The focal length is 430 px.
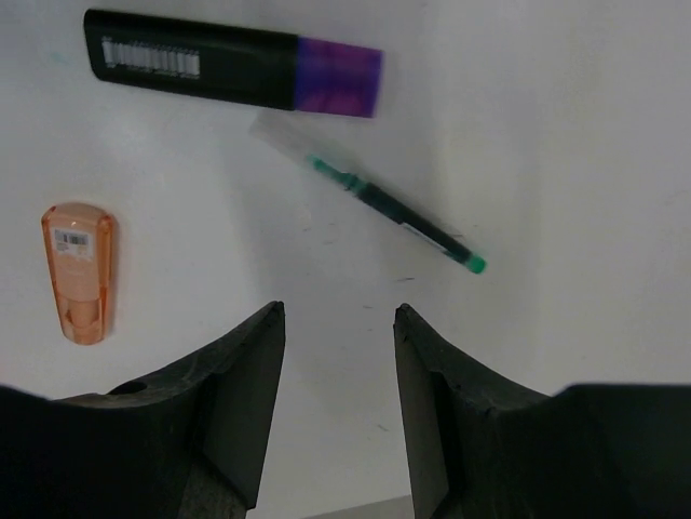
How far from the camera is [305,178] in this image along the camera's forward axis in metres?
0.20

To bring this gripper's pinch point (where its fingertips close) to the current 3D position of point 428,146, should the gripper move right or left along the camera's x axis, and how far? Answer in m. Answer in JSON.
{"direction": "right", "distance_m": 0.040}

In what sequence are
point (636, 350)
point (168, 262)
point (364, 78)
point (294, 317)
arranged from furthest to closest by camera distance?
point (636, 350) > point (294, 317) > point (168, 262) > point (364, 78)

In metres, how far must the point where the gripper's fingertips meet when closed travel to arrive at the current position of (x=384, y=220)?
0.08

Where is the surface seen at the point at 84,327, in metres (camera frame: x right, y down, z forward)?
(-0.142, 0.037, 0.220)

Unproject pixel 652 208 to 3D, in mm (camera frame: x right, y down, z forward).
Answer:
(164, -27, 231)

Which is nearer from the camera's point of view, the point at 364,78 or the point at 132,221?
the point at 364,78

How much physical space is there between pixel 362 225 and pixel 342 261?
0.080ft

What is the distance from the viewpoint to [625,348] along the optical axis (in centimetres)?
30.5

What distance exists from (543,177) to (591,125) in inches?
1.22

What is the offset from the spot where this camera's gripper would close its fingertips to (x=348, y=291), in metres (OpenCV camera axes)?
(0.002, 0.001, 0.093)

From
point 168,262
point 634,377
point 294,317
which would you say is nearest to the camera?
point 168,262

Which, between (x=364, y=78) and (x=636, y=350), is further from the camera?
(x=636, y=350)

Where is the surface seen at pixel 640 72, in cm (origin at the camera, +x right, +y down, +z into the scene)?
(12.7, -8.1, 18.5)

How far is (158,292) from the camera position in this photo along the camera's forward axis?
0.745 feet

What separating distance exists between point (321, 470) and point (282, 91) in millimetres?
316

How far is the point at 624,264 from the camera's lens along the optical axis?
0.835 feet

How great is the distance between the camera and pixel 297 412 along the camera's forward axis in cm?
30.5

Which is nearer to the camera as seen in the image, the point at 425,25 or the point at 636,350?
the point at 425,25

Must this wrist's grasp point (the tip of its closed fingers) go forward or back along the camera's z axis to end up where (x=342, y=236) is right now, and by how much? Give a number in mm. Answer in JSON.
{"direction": "forward", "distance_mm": 70}

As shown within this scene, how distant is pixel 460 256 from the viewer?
0.23 metres

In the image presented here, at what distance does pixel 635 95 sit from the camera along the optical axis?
192mm

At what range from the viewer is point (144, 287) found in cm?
22.4

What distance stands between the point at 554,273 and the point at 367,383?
0.14 meters

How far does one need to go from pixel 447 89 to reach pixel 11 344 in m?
0.27

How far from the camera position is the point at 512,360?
0.977 ft

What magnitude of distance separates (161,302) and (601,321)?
27.9 cm
